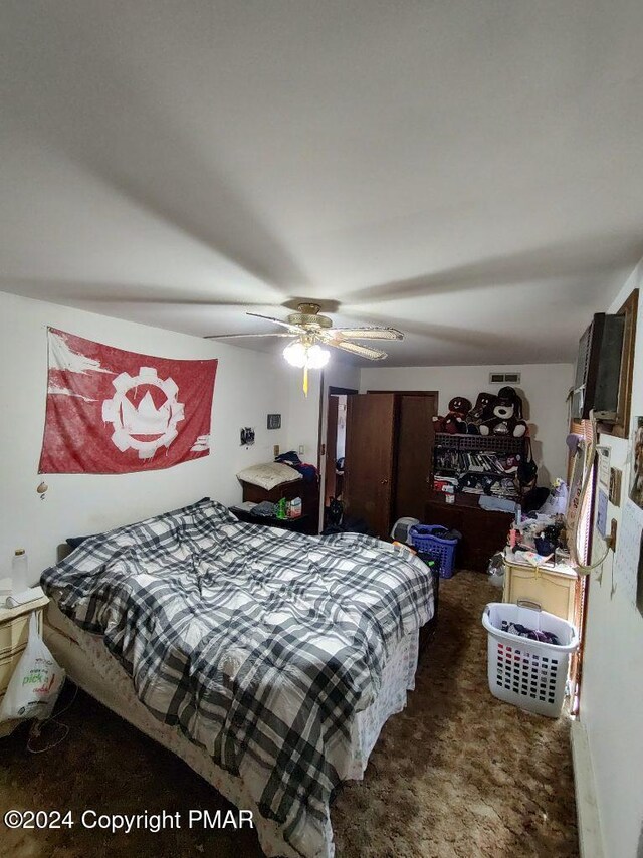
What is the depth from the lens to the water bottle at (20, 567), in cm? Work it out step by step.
Edge pixels: (19, 549), (19, 590)
Actual size across the line of sight: about 23.0 cm
Size in pixels = 590 - 549 = 41 px
Focal length: about 380 px
Depth = focal length * actual size / size in pixels = 380 * 23.0 / 41 = 213.2 cm
